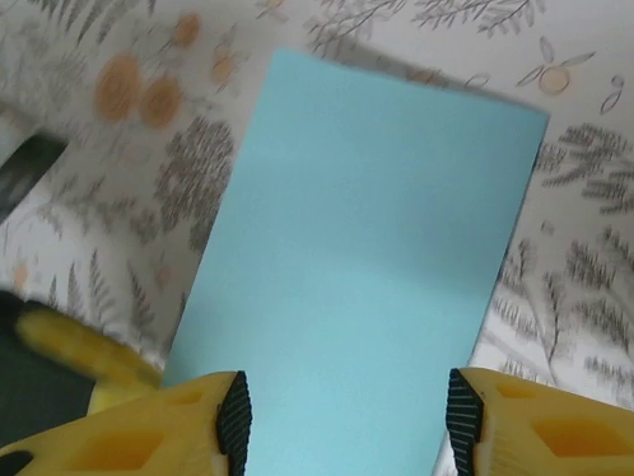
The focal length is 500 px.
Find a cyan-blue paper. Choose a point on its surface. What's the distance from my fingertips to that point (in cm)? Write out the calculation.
Where the fingertips would meet: at (350, 392), depth ≈ 9.3 cm
Cyan-blue paper: at (360, 234), depth ≈ 17.6 cm
Ahead = object depth - fingertip depth = 17.6 - 9.3 = 8.3 cm
Right of the fingertips ≈ 0.5 cm
Down from the fingertips ≈ -2.4 cm
Straight-line distance = sqrt(ahead^2 + right^2 + down^2) = sqrt(8.3^2 + 0.5^2 + (-2.4)^2) = 8.7 cm
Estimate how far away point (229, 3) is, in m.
0.24
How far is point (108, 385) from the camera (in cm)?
15.1
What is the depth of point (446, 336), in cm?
16.5
